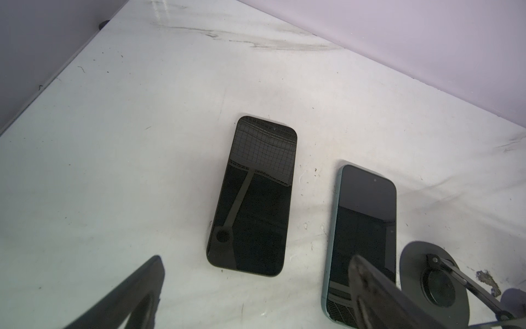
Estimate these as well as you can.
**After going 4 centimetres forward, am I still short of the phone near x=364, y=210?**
yes

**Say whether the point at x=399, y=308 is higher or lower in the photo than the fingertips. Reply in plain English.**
In the photo, the point at x=399, y=308 appears lower than the fingertips.

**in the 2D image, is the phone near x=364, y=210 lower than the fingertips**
No.

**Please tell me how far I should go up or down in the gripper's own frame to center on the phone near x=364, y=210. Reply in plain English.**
The gripper's vertical error to the phone near x=364, y=210, expressed in its own frame, is 5.0 centimetres down.

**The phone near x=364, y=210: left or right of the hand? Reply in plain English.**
From the hand's current position, the phone near x=364, y=210 is to the right.

